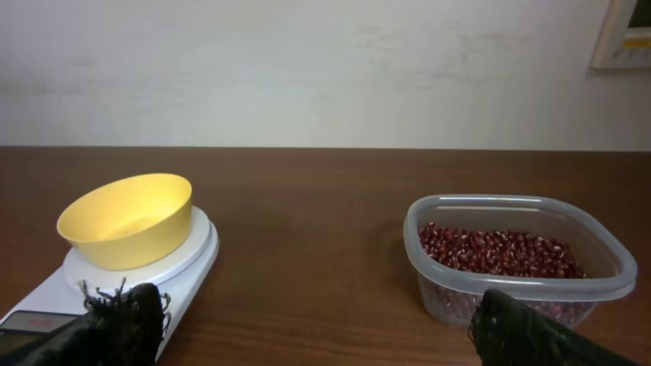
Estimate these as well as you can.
Query: Advancing 0.072 metres: do the gripper fingertips stop short of the white digital scale near [177, 272]?
1: Yes 2: No
Result: 1
Query: Judging by the photo, is the yellow bowl near [125, 224] left of the gripper fingertips or right of them?
1: left 2: right
Result: 1
Query: How far should the yellow bowl near [125, 224] move left/right, up/down and forward/back, in the camera's frame, to reach where the white digital scale near [177, 272] is?
1: right by 0.080 metres, down by 0.040 metres, back by 0.051 metres 2: left by 0.080 metres, down by 0.040 metres, back by 0.051 metres 3: right by 0.080 metres, up by 0.040 metres, back by 0.051 metres 4: left by 0.080 metres, up by 0.040 metres, back by 0.051 metres
Result: 1
